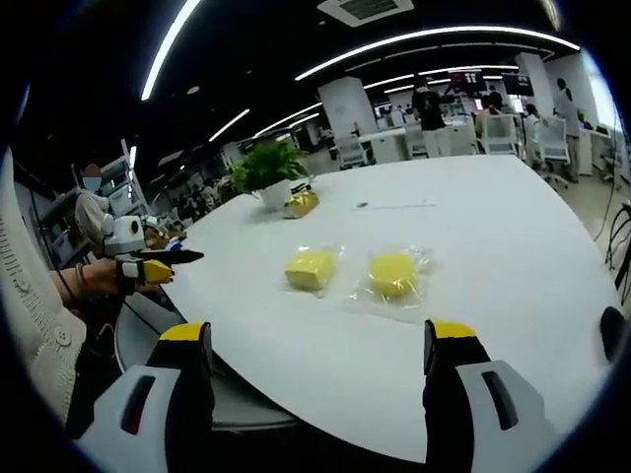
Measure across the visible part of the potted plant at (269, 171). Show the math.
Actual size ≈ 28.5 cm
Edges: (252, 195), (288, 146)
Apparent size = √((288 - 252)² + (195 - 146)²) = 61 px
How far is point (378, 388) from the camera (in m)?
0.189
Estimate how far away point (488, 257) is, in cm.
28.4
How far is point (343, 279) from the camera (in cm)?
40.0
